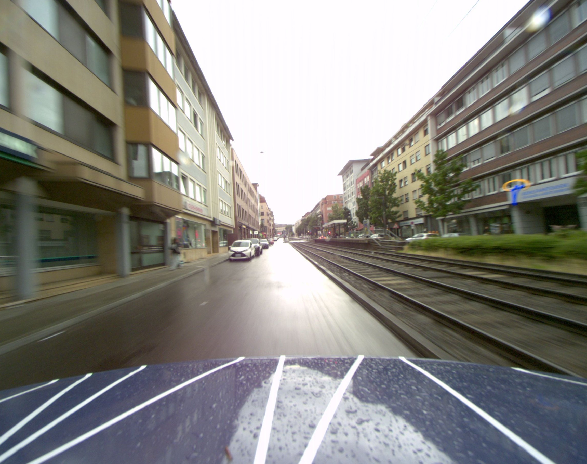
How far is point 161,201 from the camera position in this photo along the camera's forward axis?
33.6 feet

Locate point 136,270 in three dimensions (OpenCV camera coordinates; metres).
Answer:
(-7.02, 1.72, 9.92)

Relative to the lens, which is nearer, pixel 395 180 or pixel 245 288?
pixel 245 288

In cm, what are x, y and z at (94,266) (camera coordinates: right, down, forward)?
(-779, 134, 865)

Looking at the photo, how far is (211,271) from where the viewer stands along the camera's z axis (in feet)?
38.9

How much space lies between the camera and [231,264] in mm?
15020

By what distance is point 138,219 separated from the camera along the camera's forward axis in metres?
9.96

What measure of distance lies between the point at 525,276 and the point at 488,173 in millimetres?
19842

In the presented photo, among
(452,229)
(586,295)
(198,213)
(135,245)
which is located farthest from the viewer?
(452,229)

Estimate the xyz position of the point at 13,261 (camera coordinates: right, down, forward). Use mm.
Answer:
(-8062, 857, 6246)

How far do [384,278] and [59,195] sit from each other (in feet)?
34.6

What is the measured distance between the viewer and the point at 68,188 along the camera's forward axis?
595 cm

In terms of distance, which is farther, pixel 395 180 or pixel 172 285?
pixel 395 180

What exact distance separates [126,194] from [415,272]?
11.5 m

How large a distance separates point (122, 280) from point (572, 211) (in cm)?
3734

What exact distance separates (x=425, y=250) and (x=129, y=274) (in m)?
16.1

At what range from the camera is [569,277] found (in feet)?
23.2

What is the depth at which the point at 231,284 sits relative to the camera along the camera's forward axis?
8.44 metres

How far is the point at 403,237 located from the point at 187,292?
130 ft

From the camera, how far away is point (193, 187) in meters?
17.2

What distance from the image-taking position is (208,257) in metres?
19.0

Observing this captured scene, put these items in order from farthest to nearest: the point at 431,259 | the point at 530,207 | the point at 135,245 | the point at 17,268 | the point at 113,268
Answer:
the point at 530,207 > the point at 431,259 > the point at 135,245 > the point at 113,268 > the point at 17,268

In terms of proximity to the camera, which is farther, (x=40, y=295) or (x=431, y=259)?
(x=431, y=259)
